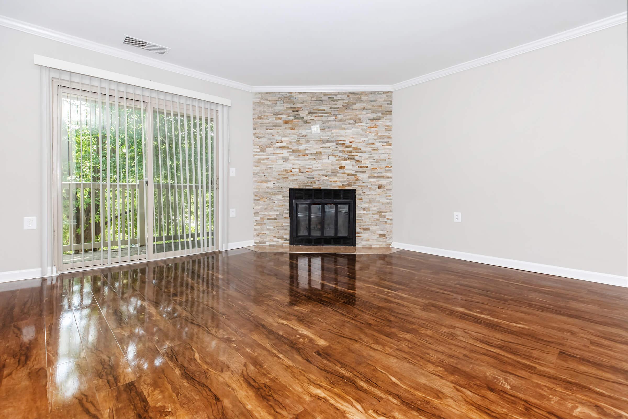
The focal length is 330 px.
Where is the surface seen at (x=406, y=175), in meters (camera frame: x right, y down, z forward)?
(1.30, -0.48, 4.59)

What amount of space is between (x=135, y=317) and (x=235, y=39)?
2.70 m

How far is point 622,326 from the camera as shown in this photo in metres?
2.04

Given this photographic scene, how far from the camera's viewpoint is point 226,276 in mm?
3186

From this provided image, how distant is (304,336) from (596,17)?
142 inches

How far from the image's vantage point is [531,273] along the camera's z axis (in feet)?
10.9

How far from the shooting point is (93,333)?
1.89m

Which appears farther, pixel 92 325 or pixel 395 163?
pixel 395 163

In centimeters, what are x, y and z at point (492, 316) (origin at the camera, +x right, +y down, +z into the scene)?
(119, 72, 219)

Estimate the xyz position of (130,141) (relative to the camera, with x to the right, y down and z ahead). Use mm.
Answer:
(-2048, -760, 3648)

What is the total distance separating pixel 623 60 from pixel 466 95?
138 centimetres

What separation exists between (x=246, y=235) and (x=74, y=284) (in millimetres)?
2263

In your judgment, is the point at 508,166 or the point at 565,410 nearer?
the point at 565,410

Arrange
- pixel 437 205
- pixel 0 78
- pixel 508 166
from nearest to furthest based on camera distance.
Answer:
1. pixel 0 78
2. pixel 508 166
3. pixel 437 205

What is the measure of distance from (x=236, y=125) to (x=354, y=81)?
1.77m

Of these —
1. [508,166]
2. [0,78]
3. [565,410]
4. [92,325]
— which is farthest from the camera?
[508,166]

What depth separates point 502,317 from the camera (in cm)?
217

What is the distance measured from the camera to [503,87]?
360 centimetres

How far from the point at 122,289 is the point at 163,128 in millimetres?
2018

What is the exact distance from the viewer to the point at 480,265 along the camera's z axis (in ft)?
12.0

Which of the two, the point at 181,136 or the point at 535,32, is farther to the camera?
the point at 181,136

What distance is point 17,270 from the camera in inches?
118

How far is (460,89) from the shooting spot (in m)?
3.98
